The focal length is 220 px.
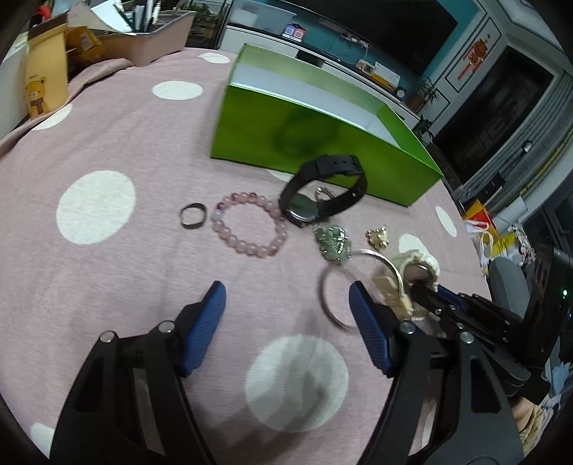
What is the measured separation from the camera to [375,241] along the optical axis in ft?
0.670

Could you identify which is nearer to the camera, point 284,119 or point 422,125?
point 284,119

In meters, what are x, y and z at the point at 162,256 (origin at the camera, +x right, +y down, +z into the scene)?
(-0.079, 0.019, 0.124)

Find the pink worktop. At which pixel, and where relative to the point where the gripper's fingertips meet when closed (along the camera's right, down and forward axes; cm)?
[125,150], offset (-14.5, -10.3, 2.0)

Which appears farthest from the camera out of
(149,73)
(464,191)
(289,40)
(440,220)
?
(464,191)

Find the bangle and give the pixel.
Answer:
(332, 286)

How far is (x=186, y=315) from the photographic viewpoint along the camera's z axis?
0.080 m

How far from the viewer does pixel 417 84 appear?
1.707 meters

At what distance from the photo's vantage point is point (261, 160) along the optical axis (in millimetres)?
197

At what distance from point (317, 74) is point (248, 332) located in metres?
0.363

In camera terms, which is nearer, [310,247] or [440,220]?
[310,247]

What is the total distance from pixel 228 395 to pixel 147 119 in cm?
25.8

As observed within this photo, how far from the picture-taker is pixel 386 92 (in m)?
1.608

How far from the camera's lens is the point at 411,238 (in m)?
0.249

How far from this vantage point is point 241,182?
0.606 ft

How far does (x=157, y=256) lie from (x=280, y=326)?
9.0 centimetres

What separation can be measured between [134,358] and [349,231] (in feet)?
0.639

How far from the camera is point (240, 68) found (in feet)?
0.894

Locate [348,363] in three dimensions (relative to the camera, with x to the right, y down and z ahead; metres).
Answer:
(0.045, 0.098, 0.131)
